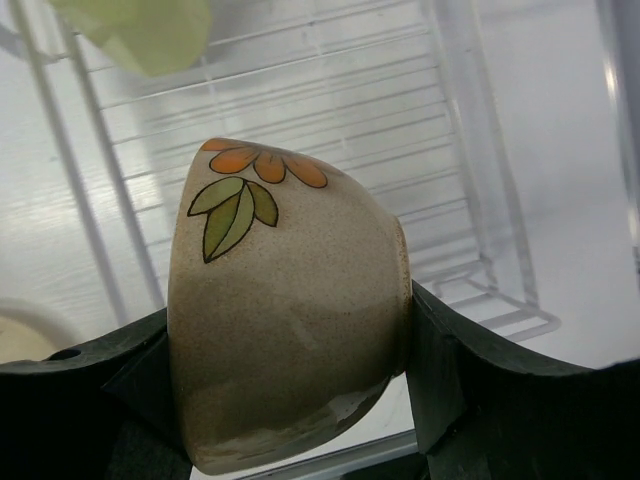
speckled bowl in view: 1
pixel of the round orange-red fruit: Round orange-red fruit not visible
